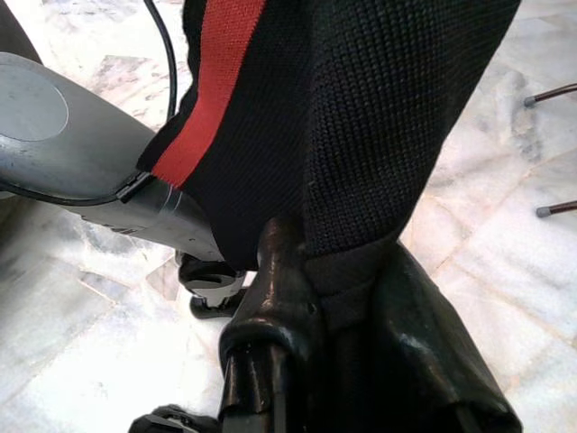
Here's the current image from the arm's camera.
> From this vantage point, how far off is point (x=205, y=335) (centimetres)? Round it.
77 cm
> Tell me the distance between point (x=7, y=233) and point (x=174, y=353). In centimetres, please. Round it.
57 cm
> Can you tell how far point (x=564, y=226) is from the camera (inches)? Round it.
35 in
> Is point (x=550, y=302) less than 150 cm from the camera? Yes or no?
Yes
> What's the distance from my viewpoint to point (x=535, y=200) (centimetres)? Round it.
93 cm
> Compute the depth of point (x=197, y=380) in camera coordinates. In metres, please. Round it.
0.73 m
